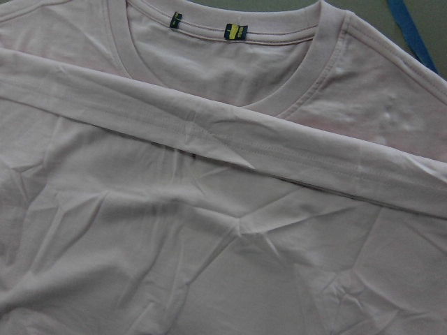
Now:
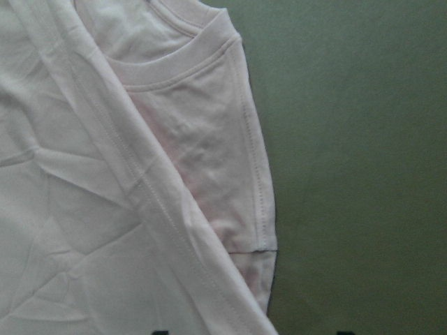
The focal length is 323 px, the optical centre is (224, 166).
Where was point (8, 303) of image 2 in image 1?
out of view
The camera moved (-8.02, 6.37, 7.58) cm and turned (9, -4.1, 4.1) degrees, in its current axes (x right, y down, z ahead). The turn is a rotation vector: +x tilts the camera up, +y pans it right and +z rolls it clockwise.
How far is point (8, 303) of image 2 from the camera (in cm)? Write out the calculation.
Match in image 1: out of view, so can't triangulate
Depth ≈ 24.0 cm
